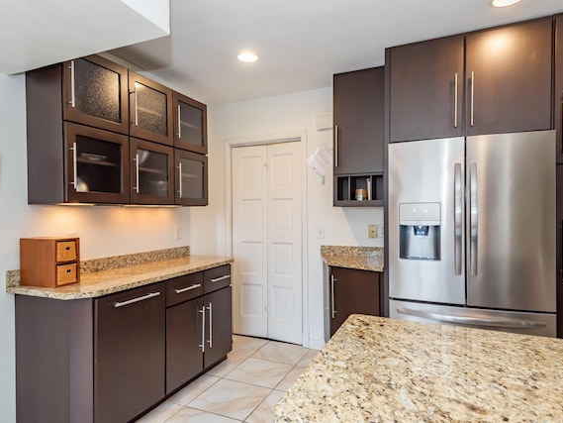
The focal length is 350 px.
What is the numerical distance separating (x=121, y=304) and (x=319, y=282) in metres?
1.95

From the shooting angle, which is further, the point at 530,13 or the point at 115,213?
the point at 115,213

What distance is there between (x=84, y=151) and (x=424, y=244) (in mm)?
2241

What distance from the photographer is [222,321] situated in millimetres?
2995

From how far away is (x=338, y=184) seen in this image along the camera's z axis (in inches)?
123

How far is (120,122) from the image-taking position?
2276 mm

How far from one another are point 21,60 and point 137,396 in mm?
2023

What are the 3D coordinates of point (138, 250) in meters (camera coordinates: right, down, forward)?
(-1.18, 0.32, 2.86)

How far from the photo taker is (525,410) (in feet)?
2.52

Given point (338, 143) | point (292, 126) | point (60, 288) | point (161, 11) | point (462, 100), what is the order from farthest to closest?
point (292, 126) → point (338, 143) → point (462, 100) → point (60, 288) → point (161, 11)

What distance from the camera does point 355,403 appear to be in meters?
0.78

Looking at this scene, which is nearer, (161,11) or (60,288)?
(161,11)

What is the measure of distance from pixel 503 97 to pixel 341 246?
1.70 metres

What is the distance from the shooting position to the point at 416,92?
2.47 meters

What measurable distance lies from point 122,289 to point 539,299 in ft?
8.15

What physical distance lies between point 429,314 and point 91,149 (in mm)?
2390

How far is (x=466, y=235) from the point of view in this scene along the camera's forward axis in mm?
2303

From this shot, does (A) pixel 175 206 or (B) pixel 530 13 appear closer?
(B) pixel 530 13

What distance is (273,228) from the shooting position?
12.3 feet

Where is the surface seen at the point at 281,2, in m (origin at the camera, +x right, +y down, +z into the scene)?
(0.00, -1.16, 1.96)

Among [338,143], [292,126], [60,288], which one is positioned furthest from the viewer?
[292,126]

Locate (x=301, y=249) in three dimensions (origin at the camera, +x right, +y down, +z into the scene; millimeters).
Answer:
(198, 380, 3580)

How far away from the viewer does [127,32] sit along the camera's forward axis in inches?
62.5
